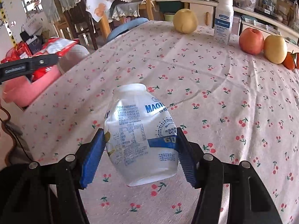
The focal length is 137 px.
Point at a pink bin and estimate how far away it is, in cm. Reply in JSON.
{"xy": [29, 87], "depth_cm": 25.2}
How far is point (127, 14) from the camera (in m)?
1.31
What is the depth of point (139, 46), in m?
0.34
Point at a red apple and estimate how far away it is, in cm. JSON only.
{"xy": [251, 41], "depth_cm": 23.2}
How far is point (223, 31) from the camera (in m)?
0.28
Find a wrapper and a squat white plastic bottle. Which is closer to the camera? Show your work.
Wrapper: at (60, 47), depth ~ 18.7 cm
Squat white plastic bottle: at (140, 138), depth ~ 9.3 cm
Compare the depths: 9.3 < 18.7
Answer: squat white plastic bottle
